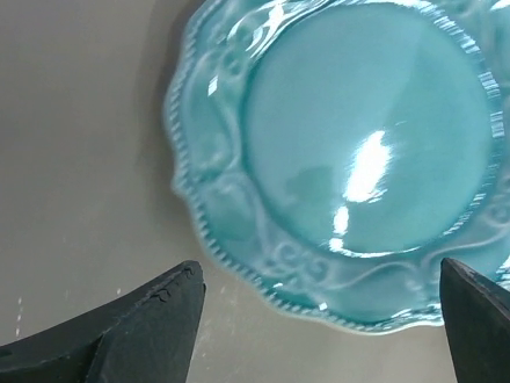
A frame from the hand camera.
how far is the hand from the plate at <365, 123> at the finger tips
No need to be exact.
11 centimeters.
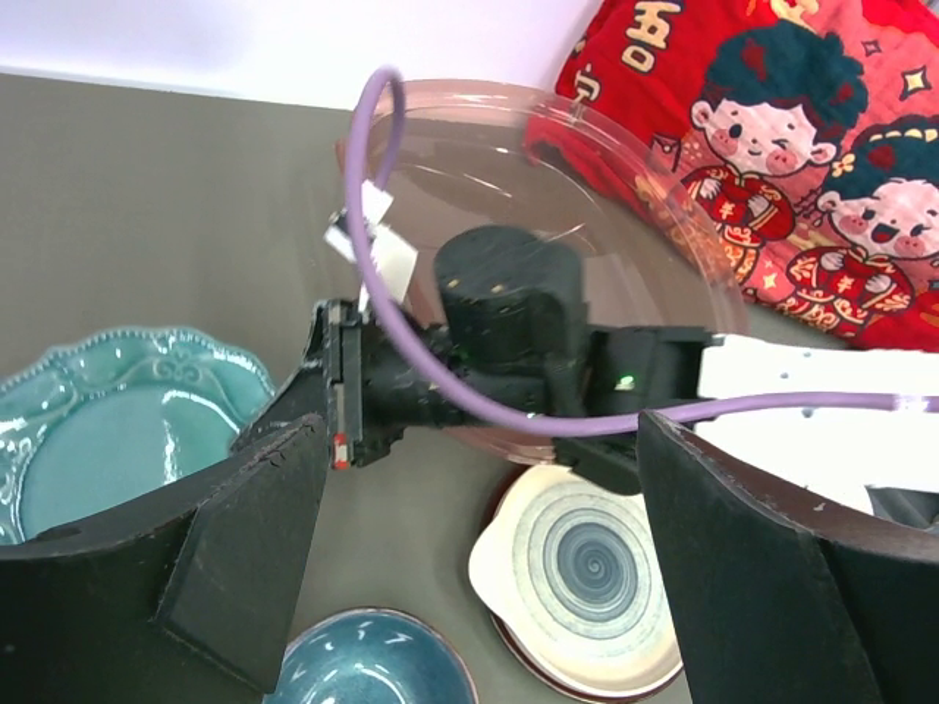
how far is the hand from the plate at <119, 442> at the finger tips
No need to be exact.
33 centimeters.
